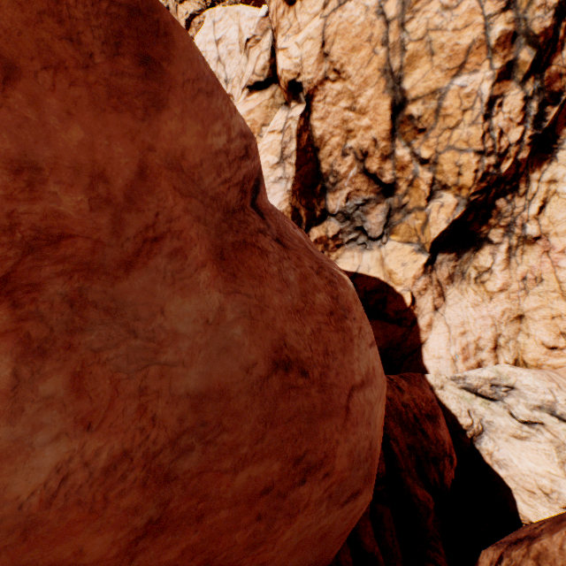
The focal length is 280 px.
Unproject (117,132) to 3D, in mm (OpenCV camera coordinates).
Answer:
(-983, -894, 1678)

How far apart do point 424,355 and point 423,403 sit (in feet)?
13.6

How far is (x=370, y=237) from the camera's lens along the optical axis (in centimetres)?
1978

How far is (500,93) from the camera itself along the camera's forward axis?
534 inches

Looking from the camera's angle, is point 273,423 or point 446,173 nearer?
point 273,423

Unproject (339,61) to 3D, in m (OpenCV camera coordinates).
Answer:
(3.25, -12.83, 16.39)

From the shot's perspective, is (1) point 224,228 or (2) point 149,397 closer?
(2) point 149,397

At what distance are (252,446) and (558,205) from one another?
20.5m

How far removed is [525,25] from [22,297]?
20.2m

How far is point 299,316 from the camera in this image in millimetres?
3311

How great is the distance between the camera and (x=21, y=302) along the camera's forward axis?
52.0 inches

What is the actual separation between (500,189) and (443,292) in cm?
617

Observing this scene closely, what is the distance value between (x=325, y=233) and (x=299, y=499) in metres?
18.2

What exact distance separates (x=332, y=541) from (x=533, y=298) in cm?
1817

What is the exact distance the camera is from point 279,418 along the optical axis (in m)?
2.48

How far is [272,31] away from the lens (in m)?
19.9

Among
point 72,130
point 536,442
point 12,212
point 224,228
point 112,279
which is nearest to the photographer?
point 12,212

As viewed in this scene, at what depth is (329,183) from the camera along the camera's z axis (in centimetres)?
1952

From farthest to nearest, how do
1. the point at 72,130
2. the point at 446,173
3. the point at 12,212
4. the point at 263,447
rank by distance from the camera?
1. the point at 446,173
2. the point at 263,447
3. the point at 72,130
4. the point at 12,212

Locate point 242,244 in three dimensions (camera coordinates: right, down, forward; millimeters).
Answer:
(-417, -399, 2932)

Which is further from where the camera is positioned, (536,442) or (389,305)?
(389,305)

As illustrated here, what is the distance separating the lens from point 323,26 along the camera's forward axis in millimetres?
16297

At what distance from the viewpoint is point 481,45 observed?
13117 mm
